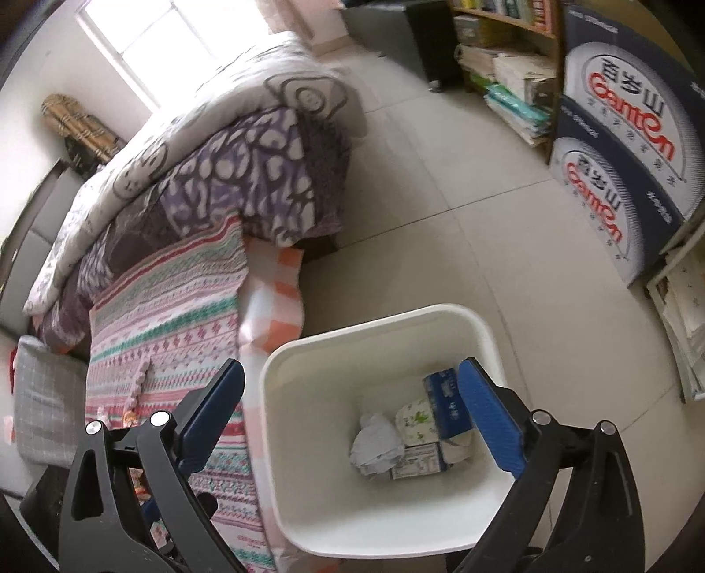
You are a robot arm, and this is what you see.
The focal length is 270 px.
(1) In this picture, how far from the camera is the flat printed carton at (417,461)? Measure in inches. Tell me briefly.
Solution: In this image, the depth of the flat printed carton at (417,461) is roughly 14.6 inches.
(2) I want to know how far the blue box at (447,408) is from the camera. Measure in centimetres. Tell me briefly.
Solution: In camera coordinates, the blue box at (447,408) has a depth of 35.8 centimetres.
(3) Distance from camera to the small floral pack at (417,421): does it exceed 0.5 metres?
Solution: no
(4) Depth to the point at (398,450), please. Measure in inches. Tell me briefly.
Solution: In camera coordinates, the point at (398,450) has a depth of 14.0 inches.
